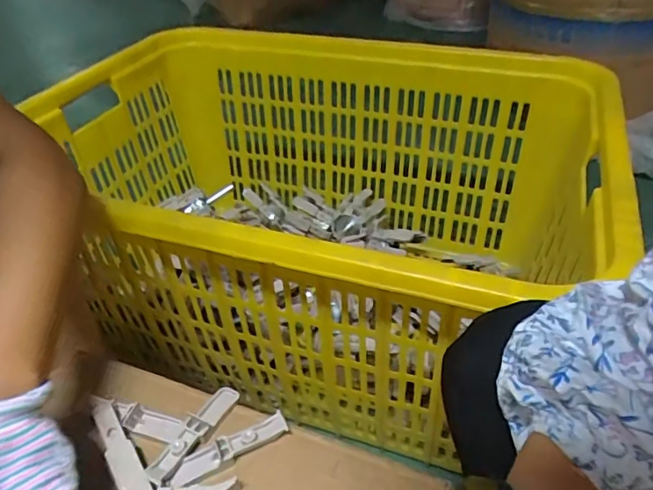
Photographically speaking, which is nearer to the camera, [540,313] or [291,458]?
[540,313]

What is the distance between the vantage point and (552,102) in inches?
33.85

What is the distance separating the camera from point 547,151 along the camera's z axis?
919mm

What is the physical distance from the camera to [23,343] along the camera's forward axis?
375 millimetres

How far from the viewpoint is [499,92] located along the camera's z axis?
87.2 cm

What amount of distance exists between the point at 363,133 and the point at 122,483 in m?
0.796

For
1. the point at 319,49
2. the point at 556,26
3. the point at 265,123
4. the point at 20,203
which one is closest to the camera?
the point at 20,203

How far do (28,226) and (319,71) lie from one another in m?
0.689

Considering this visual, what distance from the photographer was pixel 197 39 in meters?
1.005

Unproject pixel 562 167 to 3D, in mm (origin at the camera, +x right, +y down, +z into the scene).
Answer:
(434, -143, 949)

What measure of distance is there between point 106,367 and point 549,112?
0.773m

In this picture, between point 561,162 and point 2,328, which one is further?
point 561,162

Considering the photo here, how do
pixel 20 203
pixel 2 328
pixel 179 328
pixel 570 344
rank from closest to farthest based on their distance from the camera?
pixel 570 344, pixel 2 328, pixel 20 203, pixel 179 328

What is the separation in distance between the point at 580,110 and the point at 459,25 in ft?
5.421

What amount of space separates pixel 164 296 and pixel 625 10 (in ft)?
3.791

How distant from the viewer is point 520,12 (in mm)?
1385

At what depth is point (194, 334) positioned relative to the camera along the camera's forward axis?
0.694 meters

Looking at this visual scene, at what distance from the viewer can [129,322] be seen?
2.473 feet

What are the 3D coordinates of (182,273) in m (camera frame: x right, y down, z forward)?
(-0.171, 0.034, 0.617)

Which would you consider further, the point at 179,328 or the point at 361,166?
the point at 361,166

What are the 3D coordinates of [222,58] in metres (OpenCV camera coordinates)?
(-0.209, -0.374, 1.035)

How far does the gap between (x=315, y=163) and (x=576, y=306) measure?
32.82 inches

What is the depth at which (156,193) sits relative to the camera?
1.061 meters
